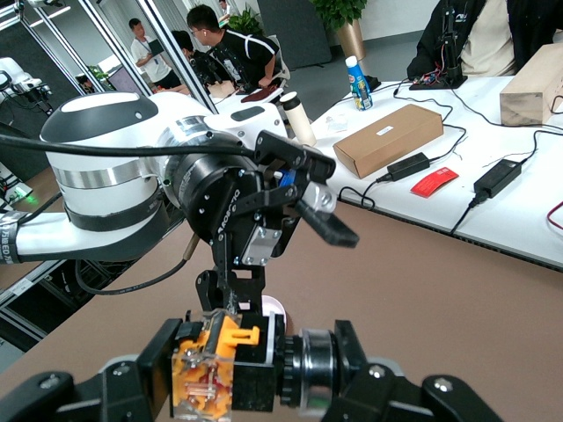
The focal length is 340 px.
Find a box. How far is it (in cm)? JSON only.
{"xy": [411, 127], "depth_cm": 102.8}
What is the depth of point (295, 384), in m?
0.128
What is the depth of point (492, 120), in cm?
99.7
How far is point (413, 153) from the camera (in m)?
1.031
